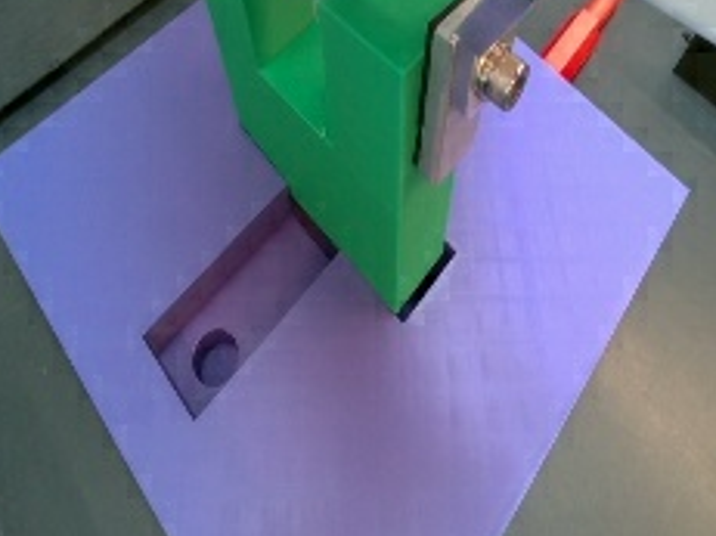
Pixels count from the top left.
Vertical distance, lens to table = 24 cm
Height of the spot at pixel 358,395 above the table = 5 cm
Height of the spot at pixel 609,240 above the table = 5 cm
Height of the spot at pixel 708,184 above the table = 0 cm
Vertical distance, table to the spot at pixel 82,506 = 0 cm
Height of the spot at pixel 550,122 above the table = 5 cm
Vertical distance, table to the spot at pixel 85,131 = 5 cm
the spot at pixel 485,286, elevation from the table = 5 cm
